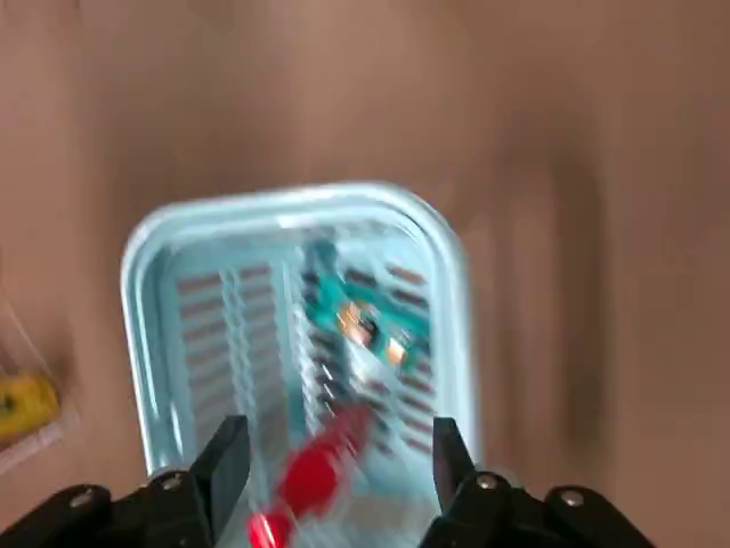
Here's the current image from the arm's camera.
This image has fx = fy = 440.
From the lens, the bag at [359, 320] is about 44.7 cm away.
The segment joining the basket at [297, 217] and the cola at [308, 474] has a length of 20.4 cm.
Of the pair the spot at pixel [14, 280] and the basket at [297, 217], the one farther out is the spot at pixel [14, 280].
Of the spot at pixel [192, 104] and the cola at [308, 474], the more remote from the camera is the spot at pixel [192, 104].
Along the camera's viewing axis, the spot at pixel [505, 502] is 9.6 cm out.
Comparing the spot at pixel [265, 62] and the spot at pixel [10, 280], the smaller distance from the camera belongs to the spot at pixel [265, 62].
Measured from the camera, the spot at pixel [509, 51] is 37.8 cm away.
